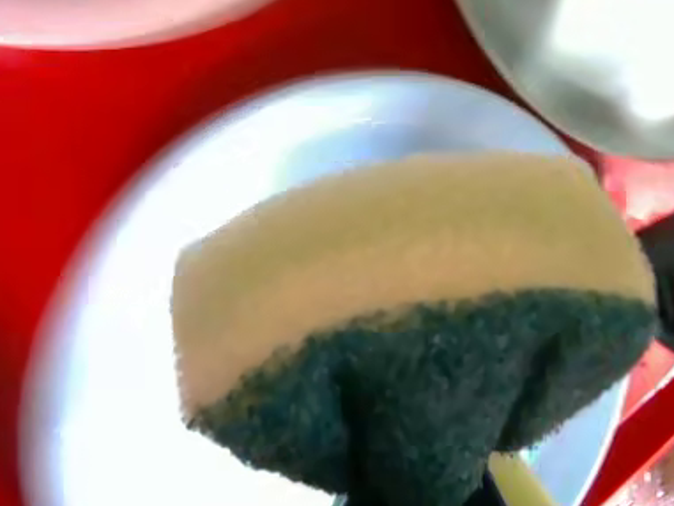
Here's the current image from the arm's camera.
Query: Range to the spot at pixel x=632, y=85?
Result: I'd say 0.201 m.
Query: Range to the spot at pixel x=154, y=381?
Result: I'd say 0.164 m.
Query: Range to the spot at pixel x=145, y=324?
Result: I'd say 0.161 m.
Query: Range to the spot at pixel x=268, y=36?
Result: I'd say 0.164 m.
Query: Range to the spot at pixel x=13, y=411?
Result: I'd say 0.160 m.
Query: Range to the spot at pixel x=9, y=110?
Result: I'd say 0.149 m.
